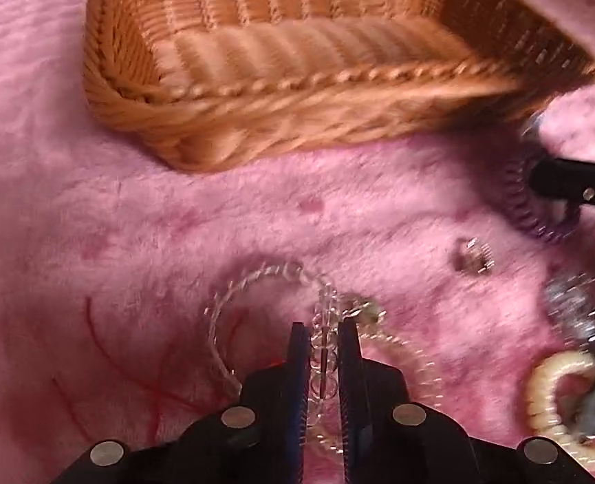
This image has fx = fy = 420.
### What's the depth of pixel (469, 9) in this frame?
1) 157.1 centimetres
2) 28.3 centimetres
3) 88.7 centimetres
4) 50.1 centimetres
2)

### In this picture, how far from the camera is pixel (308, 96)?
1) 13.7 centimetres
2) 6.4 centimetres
1)

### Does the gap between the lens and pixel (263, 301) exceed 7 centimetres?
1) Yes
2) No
1)

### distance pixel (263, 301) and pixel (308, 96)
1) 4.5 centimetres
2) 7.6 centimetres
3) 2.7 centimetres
2)

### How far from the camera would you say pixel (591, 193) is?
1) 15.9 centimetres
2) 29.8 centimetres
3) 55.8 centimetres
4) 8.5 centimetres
1)

